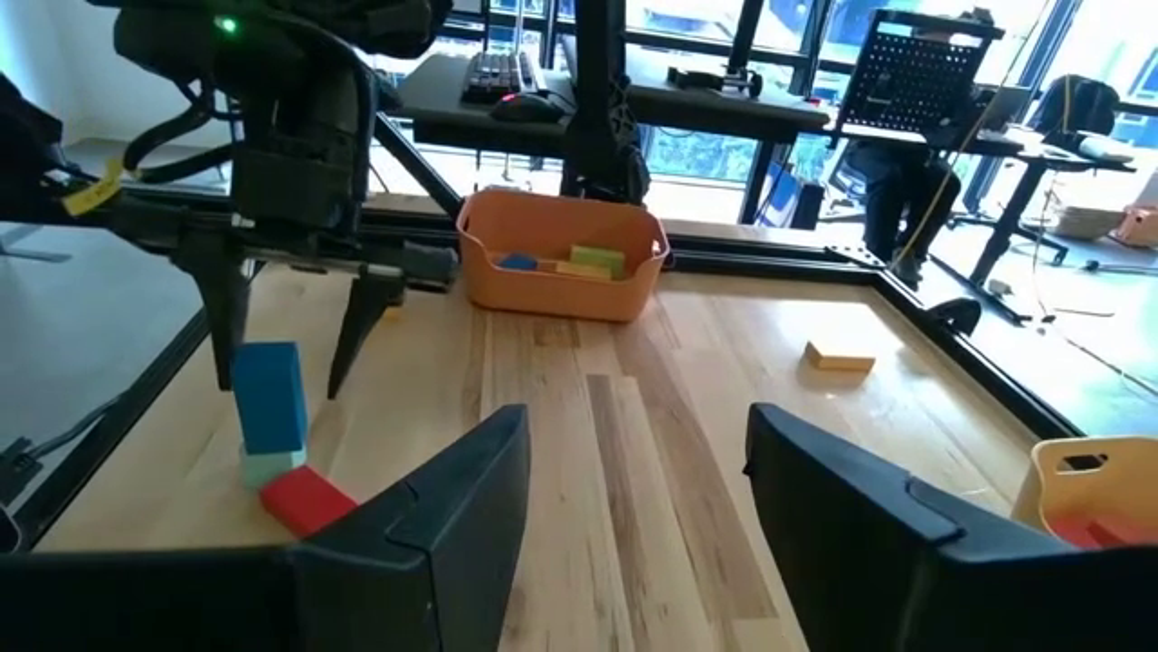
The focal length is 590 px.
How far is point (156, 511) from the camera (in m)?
0.336
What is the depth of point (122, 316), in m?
1.902
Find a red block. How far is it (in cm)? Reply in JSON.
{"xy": [308, 504], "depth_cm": 33.9}
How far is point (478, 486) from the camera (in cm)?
7.3
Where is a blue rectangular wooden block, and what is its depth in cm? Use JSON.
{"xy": [266, 370], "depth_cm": 31.9}
